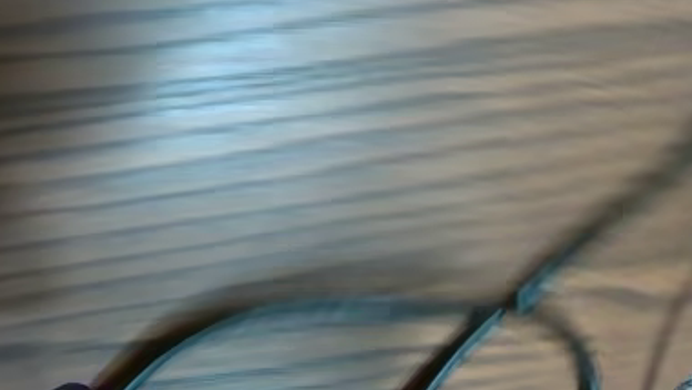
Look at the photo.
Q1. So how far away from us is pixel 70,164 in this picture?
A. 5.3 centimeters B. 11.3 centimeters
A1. B

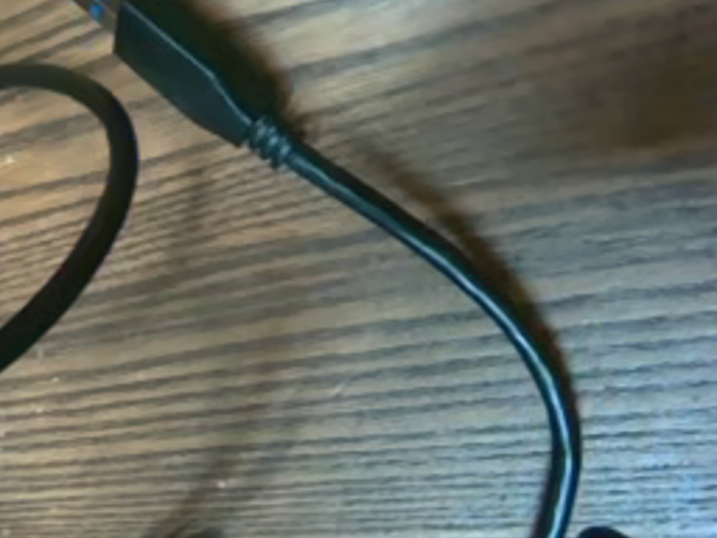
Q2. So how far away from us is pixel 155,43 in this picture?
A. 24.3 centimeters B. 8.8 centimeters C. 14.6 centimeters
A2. C

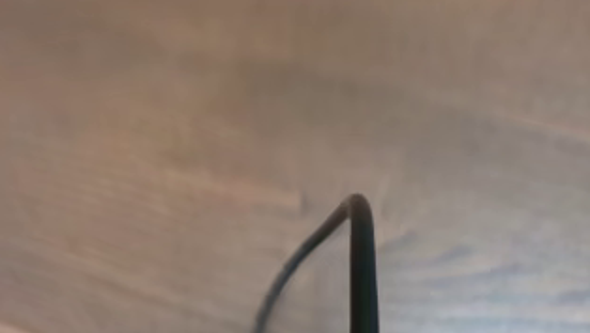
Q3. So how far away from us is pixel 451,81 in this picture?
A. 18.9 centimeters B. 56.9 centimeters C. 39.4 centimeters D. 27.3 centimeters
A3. C

